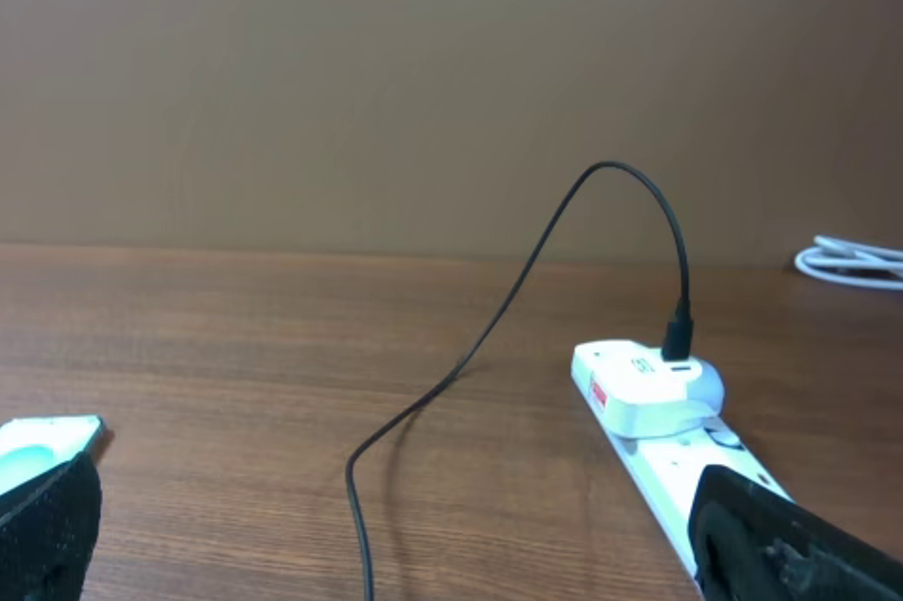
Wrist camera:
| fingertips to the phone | 354 mm |
